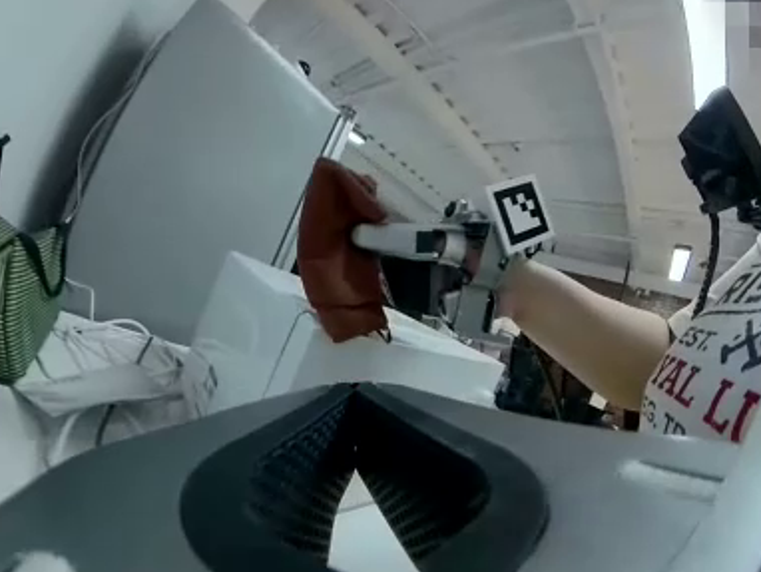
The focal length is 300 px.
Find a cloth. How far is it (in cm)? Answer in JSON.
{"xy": [341, 256], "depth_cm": 26.9}
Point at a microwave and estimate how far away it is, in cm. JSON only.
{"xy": [307, 339], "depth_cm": 24.9}
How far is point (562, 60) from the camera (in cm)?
164.9
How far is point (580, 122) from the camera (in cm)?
208.1
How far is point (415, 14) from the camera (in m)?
1.866
